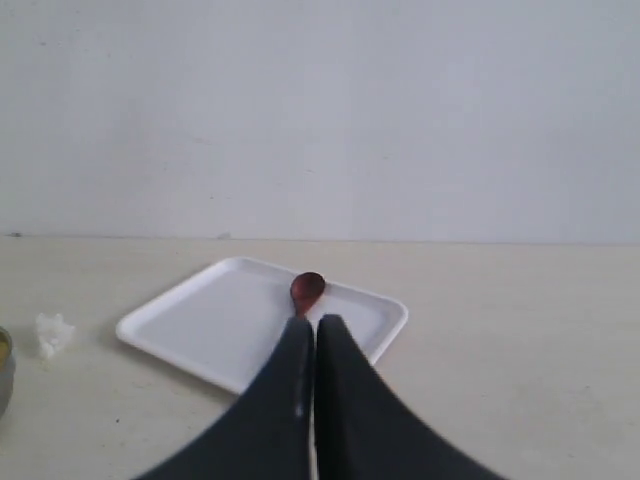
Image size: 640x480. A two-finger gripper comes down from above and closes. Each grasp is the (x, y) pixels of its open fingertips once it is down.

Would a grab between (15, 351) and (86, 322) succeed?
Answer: Yes

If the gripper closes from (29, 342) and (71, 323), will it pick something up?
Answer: Yes

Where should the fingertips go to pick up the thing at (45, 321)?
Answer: [[25, 347], [76, 323]]

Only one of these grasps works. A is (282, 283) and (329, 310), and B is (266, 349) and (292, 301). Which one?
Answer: A

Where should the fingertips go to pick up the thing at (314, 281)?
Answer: [[282, 286], [330, 306]]

